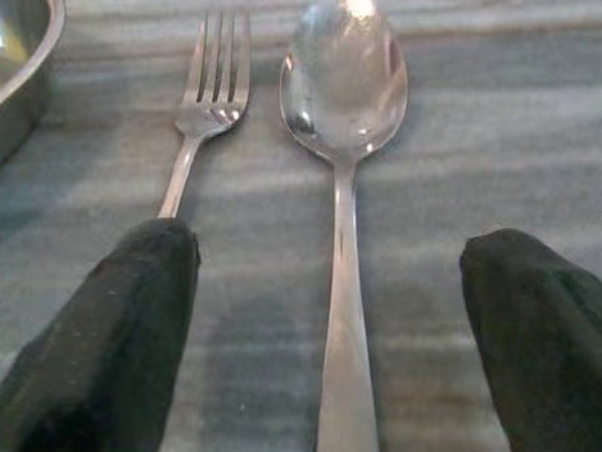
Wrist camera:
which is nearer, the spot at (501, 105) or the spot at (505, 417)
Options: the spot at (501, 105) | the spot at (505, 417)

the spot at (505, 417)

Give me the range from the camera to the fork located at (202, 118).
Options: 22.1 inches | 6.5 inches | 12.0 inches

6.5 inches

depth of the spot at (461, 200)
Options: 2.6 inches | 5.5 inches

5.5 inches

